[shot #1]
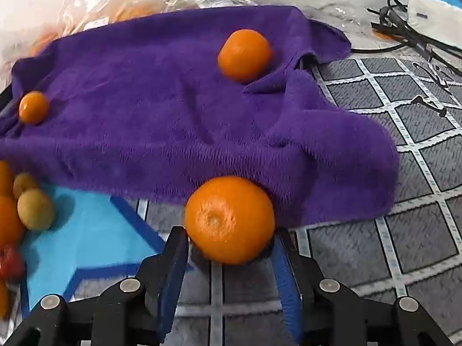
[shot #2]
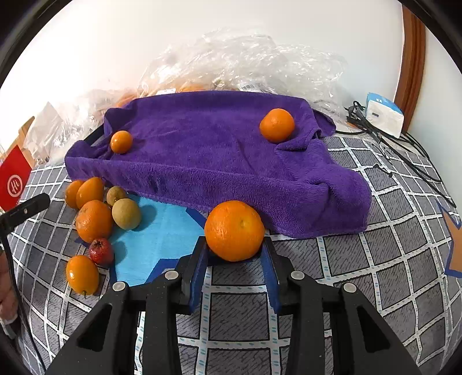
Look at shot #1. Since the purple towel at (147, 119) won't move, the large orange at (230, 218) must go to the left in the image to meet it.
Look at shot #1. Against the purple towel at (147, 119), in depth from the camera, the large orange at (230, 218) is closer.
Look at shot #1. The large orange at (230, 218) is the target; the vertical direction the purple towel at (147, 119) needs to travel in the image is down.
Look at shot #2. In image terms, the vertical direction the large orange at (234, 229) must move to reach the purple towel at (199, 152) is up.
